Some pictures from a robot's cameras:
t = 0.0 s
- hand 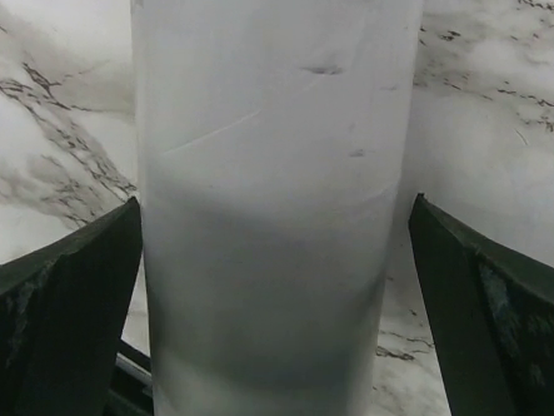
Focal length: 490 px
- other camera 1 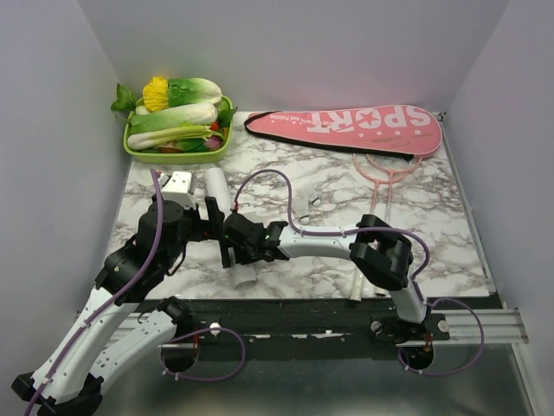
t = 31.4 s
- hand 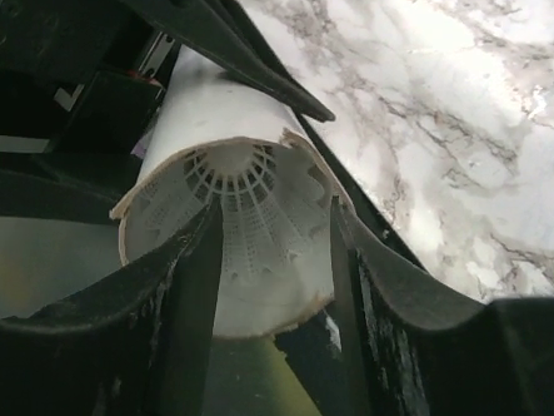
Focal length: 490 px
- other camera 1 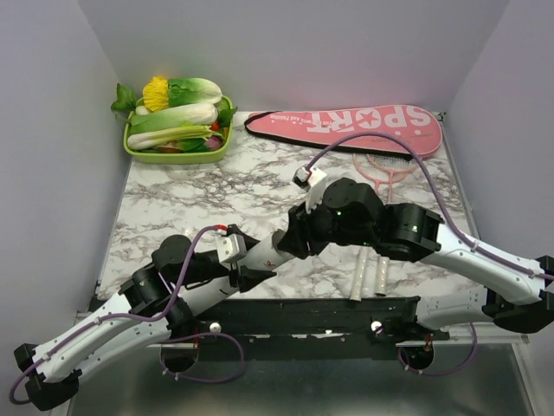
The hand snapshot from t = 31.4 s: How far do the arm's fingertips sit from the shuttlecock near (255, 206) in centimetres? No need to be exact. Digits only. 3
